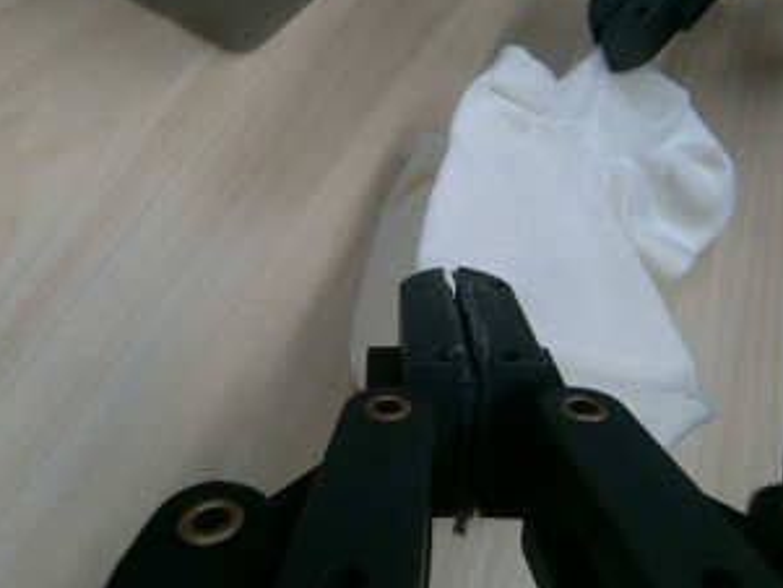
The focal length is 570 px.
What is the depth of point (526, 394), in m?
0.079
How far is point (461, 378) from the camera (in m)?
0.079
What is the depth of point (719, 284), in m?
0.201
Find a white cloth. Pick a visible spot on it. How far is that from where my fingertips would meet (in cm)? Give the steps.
Where the fingertips would meet: pixel (448, 316), depth ~ 11.4 cm
White cloth: pixel (581, 186), depth ~ 15.0 cm
Ahead = object depth - fingertip depth = 15.0 - 11.4 = 3.6 cm
Right of the fingertips ~ 3.8 cm
Down from the fingertips ~ -3.2 cm
Total distance = sqrt(ahead**2 + right**2 + down**2) = sqrt(3.6**2 + 3.8**2 + (-3.2)**2) = 6.1 cm
